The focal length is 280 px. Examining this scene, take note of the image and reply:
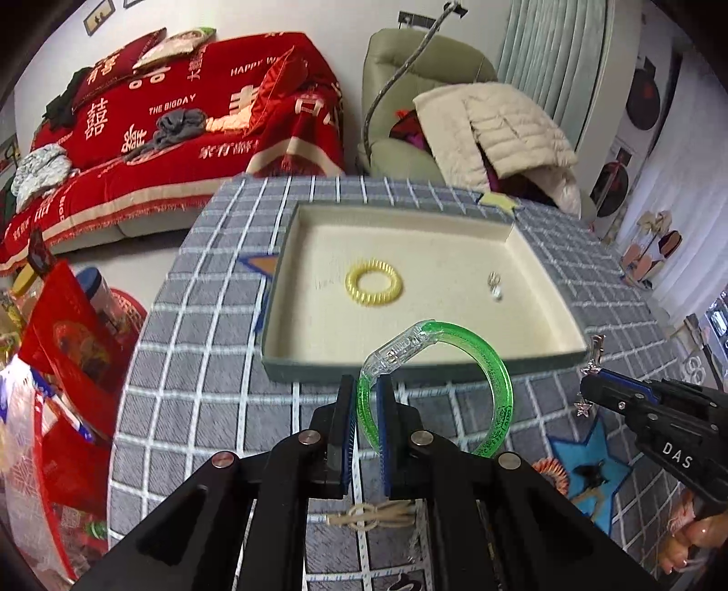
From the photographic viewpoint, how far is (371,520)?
141 millimetres

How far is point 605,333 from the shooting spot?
0.27m

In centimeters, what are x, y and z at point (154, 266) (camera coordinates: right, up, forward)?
(-96.6, 20.5, 99.5)

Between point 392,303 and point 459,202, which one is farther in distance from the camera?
point 459,202

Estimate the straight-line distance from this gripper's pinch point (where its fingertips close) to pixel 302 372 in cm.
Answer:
6.7

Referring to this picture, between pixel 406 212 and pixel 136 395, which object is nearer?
pixel 136 395

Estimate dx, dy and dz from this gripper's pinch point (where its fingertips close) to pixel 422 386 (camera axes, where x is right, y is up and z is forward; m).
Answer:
(0.043, -0.023, 0.078)

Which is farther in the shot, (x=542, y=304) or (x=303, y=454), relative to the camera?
(x=542, y=304)

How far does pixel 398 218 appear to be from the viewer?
1.081 feet

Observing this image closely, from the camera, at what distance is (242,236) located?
305 mm

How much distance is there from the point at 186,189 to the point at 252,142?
0.30 m

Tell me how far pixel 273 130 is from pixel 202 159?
304 millimetres

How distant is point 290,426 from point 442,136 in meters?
0.80

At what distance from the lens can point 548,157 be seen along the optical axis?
54.2 centimetres

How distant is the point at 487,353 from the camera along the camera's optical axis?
0.13 m

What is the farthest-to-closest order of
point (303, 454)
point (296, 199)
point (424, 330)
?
point (296, 199), point (424, 330), point (303, 454)

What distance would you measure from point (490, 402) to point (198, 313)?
0.874 ft

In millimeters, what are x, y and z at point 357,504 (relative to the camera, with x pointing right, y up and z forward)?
(-6, -123, 148)

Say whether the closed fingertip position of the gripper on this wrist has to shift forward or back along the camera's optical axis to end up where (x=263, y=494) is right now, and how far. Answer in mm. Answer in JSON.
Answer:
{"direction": "back", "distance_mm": 79}

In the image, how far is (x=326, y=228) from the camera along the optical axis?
0.32m

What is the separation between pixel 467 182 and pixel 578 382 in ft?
1.87

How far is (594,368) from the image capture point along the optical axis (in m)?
0.15

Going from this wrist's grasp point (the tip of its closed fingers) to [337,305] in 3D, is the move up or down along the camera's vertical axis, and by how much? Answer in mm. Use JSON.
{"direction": "up", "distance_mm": 40}

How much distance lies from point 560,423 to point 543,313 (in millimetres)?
132

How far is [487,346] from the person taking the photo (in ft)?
0.42

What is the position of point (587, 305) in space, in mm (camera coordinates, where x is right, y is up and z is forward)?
(303, 8, 300)

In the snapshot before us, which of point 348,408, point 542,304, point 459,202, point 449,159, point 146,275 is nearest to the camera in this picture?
point 348,408
